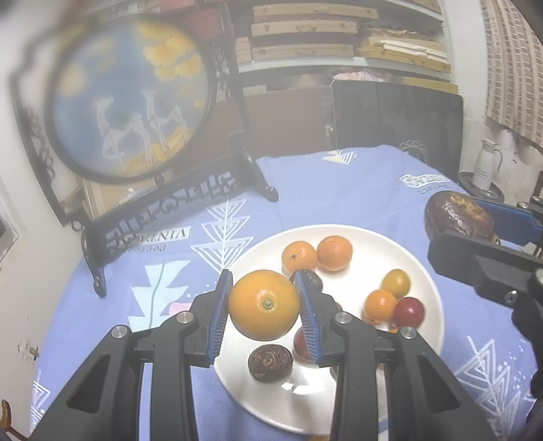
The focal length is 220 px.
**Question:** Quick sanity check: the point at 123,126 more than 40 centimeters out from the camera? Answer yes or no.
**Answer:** no

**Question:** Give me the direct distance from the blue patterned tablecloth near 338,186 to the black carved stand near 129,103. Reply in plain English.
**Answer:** From the blue patterned tablecloth near 338,186 to the black carved stand near 129,103 it is 42.0 centimeters.

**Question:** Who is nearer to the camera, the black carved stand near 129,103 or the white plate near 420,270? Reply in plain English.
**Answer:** Depth-wise, of the black carved stand near 129,103 and the white plate near 420,270, the nearer is the white plate.

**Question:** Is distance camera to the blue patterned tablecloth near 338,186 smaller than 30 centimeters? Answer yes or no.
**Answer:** no

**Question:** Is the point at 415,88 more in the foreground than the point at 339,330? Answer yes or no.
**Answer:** no

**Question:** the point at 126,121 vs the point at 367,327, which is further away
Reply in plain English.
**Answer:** In terms of distance to the camera, between the point at 126,121 and the point at 367,327 the larger belongs to the point at 126,121.

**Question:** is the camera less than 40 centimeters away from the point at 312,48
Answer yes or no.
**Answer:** no

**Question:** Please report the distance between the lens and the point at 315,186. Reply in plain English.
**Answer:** The point at 315,186 lies at roughly 45.5 centimeters from the camera.

